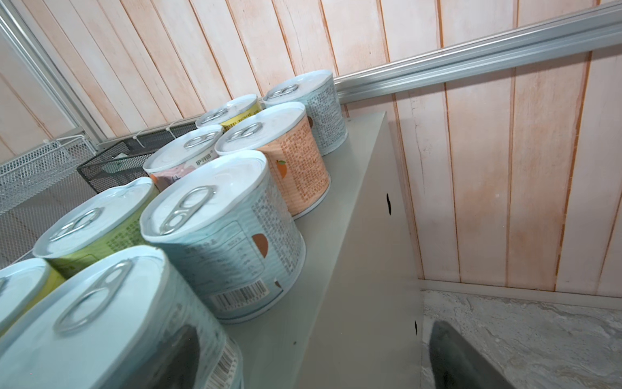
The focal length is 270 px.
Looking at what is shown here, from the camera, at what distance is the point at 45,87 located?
60.3 centimetres

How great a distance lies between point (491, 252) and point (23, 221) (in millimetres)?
927

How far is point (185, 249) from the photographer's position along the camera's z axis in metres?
0.125

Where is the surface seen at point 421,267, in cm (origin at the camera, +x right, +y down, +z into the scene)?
(22.0, 13.6, 54.8)

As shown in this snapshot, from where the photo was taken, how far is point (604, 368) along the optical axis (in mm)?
356

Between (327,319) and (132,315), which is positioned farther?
(327,319)

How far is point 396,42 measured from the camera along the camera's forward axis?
1.154ft

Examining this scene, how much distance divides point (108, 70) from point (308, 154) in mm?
604

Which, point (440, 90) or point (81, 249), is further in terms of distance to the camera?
point (440, 90)

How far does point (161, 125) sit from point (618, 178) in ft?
2.416

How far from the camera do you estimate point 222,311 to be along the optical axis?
0.149 m

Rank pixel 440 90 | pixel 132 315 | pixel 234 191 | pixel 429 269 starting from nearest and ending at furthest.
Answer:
pixel 132 315
pixel 234 191
pixel 440 90
pixel 429 269

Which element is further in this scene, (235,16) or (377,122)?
(235,16)

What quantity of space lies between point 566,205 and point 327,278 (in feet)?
1.381

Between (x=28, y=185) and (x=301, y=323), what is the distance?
65.6cm

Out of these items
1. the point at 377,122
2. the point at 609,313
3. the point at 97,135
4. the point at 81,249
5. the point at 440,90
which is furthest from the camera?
the point at 97,135

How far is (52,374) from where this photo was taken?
0.081 m

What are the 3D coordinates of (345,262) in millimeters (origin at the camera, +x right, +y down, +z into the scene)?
(22, 41, 175)

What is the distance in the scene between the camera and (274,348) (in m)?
0.132

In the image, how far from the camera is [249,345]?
5.44 inches

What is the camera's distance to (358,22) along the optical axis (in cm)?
35.5

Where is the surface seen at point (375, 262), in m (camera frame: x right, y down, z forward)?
(0.054, 0.054, 0.232)

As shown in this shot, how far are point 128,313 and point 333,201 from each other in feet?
0.477
